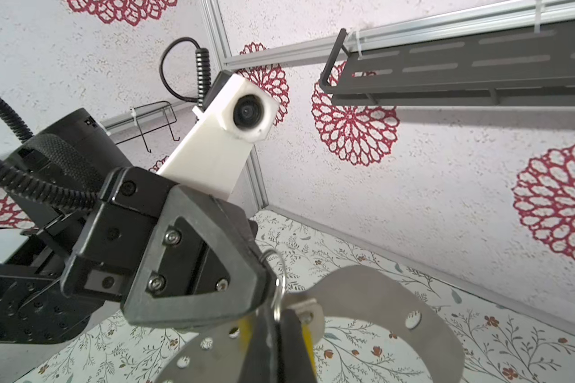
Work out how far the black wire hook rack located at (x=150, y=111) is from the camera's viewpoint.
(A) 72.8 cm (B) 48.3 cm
A
